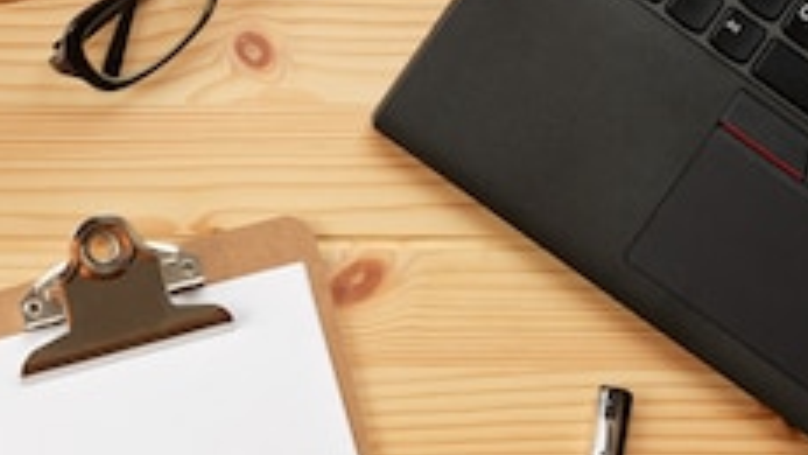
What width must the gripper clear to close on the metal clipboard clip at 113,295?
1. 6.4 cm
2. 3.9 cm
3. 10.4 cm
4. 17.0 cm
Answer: 1.
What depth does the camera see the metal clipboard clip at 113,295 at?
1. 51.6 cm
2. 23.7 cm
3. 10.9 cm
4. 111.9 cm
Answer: 4.
